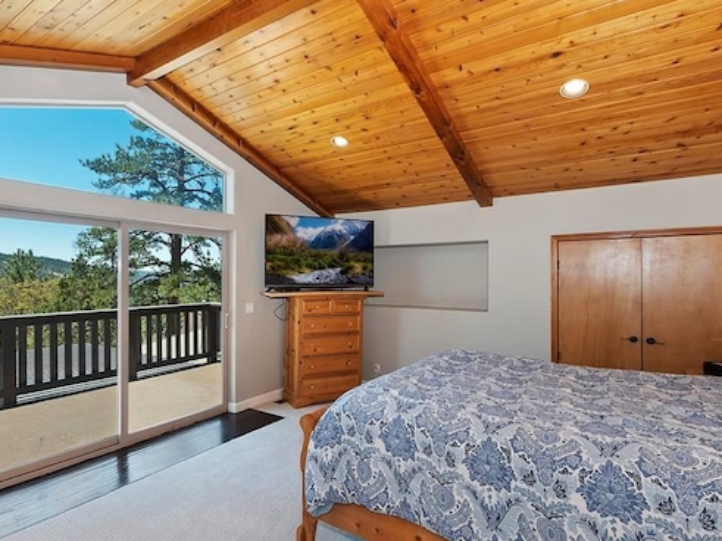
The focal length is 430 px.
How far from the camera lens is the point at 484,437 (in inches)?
71.1

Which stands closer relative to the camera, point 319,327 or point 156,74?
point 156,74

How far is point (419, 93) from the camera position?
313 centimetres

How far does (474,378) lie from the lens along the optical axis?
2627 millimetres

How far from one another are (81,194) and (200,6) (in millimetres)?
1649

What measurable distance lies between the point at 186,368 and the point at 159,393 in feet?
1.15

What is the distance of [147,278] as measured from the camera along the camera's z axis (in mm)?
3656

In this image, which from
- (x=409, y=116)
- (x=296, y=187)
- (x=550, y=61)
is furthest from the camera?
(x=296, y=187)

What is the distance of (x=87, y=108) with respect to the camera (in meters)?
3.23

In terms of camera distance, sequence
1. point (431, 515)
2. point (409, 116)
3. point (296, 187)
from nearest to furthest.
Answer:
point (431, 515), point (409, 116), point (296, 187)

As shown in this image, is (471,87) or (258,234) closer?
(471,87)

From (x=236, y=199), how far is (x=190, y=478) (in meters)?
2.65

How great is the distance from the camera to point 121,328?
3420mm

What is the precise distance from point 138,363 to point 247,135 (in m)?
2.42

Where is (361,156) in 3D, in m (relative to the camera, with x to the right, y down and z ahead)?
(-0.01, -1.14, 4.28)

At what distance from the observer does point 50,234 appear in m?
3.01

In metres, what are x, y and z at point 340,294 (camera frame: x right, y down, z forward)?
(-0.24, 0.27, 4.70)

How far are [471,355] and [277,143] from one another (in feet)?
8.96

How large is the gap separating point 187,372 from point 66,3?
10.4 ft

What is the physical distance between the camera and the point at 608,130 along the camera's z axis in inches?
136

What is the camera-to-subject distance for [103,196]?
3.25 metres

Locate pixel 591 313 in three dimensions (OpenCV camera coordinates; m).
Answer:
(2.23, 0.42, 4.33)

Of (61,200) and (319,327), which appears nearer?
(61,200)
